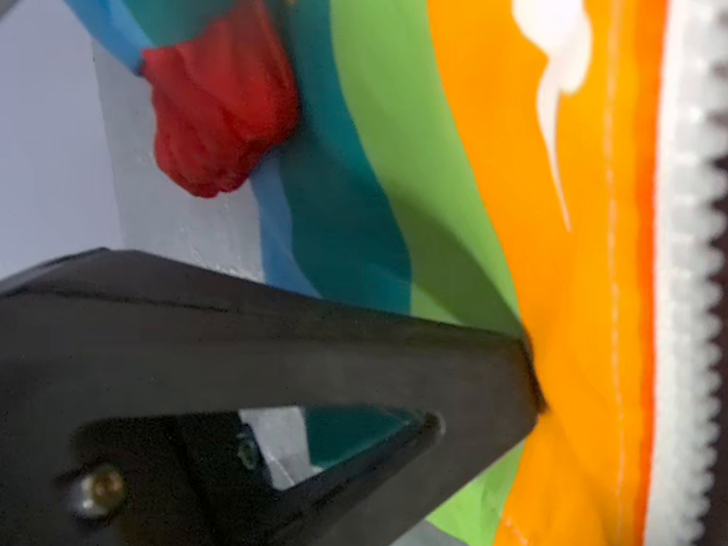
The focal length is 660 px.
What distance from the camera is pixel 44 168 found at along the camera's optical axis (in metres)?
0.65

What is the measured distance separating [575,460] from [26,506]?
0.07 meters

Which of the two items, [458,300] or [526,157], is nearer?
[526,157]

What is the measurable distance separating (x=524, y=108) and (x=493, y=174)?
13 mm

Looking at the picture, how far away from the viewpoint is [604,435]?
3.15 inches

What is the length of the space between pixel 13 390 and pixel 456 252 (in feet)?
0.20

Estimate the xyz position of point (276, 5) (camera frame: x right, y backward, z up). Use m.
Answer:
(-0.013, -0.132, 0.045)

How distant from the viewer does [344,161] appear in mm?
133

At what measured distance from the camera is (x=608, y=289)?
0.230 ft

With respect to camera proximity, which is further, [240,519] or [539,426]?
[240,519]

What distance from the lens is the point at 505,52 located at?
0.07m

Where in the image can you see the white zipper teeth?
(693, 239)

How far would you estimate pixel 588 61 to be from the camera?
0.06m

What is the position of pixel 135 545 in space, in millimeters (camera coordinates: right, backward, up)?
(-31, -113, -38)

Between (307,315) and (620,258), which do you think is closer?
(620,258)

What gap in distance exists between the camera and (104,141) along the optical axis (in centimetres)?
64.7

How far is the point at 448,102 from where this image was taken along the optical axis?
91 mm
